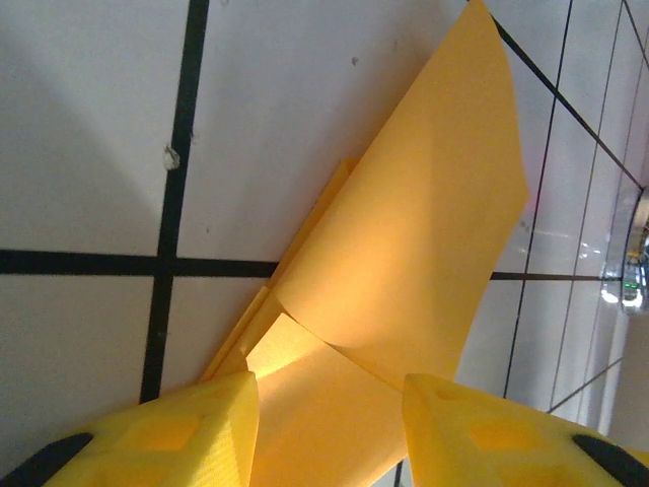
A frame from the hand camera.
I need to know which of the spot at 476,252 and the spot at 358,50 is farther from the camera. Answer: spot at 476,252
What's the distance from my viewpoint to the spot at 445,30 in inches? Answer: 5.3
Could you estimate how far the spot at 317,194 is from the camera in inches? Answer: 4.1
